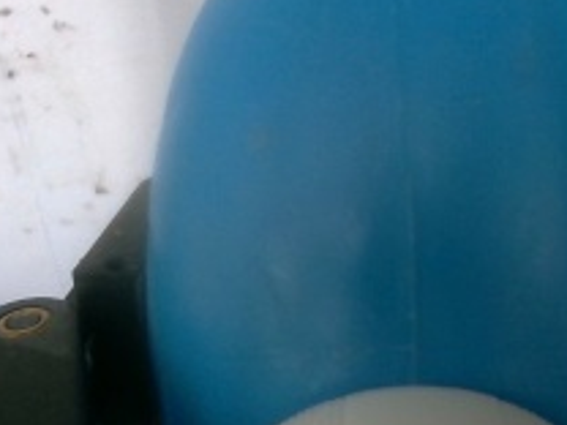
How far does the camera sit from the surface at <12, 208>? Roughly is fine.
35 cm.

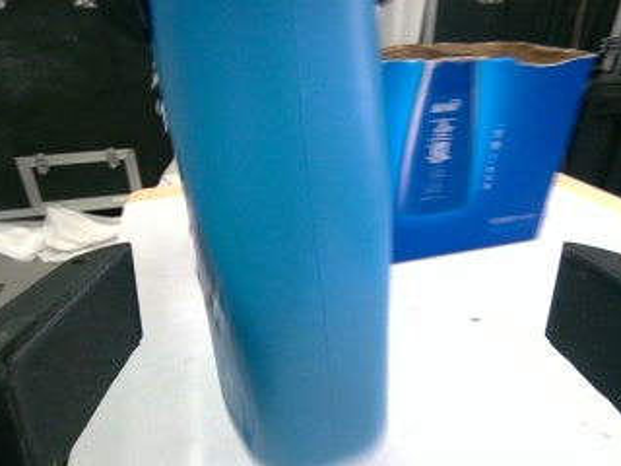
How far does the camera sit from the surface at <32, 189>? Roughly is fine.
179 cm.

